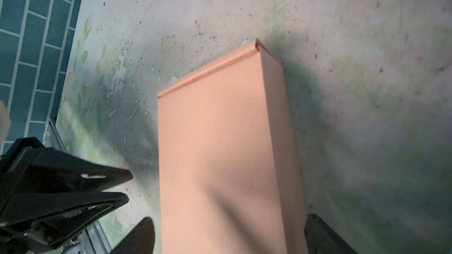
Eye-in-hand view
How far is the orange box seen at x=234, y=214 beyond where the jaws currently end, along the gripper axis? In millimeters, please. 11 mm ahead.
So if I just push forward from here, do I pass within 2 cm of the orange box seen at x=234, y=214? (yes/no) yes
